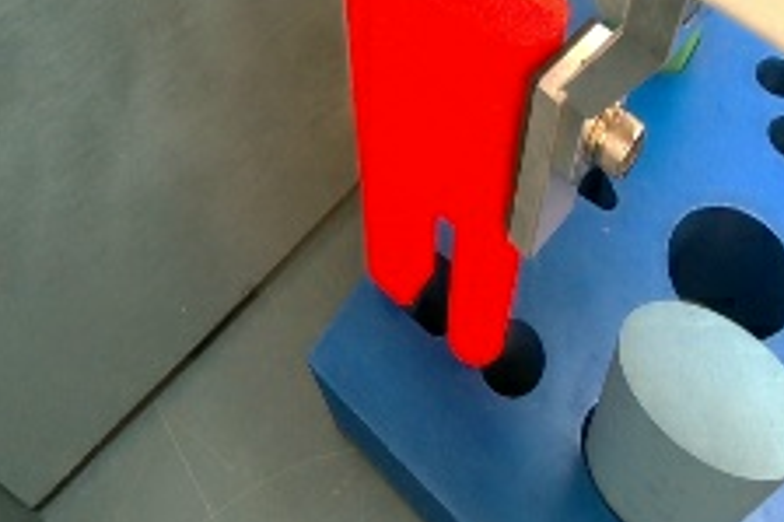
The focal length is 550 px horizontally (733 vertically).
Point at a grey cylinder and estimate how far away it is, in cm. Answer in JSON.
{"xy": [694, 425], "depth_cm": 12.2}
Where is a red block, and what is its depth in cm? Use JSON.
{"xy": [449, 33], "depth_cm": 11.2}
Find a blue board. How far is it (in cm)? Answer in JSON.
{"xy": [505, 481], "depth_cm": 17.0}
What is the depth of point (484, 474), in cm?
17.1
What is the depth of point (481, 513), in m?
0.17
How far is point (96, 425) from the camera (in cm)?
23.6
